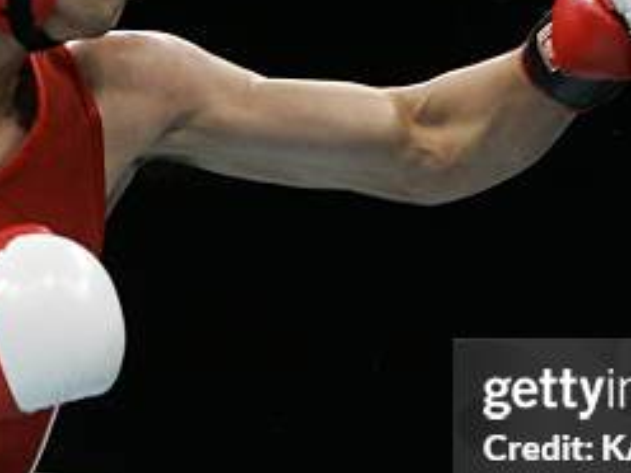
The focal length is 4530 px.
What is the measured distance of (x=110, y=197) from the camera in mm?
5289

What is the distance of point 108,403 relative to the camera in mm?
11313

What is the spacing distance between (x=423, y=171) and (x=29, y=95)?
0.61 metres

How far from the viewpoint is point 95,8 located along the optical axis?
498 centimetres

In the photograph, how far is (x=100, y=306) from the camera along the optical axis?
4.34 m

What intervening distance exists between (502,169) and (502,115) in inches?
3.9

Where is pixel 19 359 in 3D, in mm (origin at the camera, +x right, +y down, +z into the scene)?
(-280, 116, 4273)

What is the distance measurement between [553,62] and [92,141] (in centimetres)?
61

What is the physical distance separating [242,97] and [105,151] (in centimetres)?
28

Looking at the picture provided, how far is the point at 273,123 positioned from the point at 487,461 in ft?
9.31

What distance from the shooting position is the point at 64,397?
4.36 meters

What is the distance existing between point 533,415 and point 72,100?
1.72 m

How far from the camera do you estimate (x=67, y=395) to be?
435 cm

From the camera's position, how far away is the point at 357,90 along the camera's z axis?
558 cm

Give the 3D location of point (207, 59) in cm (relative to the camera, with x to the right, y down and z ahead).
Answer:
(-13, -21, 545)

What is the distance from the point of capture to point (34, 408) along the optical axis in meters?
4.35

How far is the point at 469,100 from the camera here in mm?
5543

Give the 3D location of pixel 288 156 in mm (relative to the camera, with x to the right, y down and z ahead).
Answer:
(-32, -97, 5480)
